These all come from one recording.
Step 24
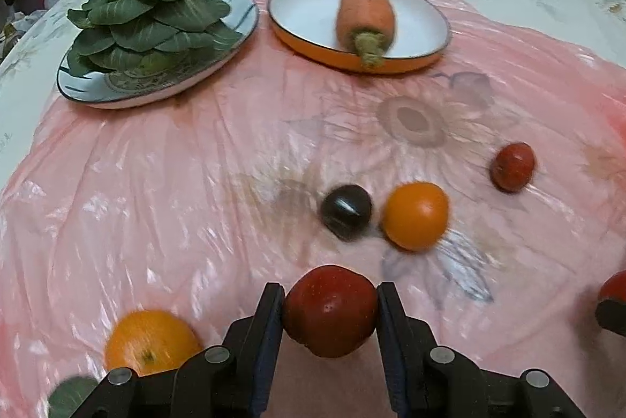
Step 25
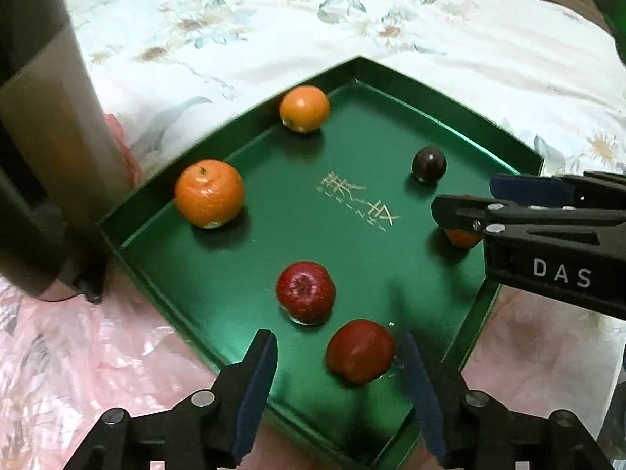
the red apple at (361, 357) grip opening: 3.3 centimetres
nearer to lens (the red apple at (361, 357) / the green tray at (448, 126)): the red apple
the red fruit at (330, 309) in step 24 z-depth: 10.1 centimetres
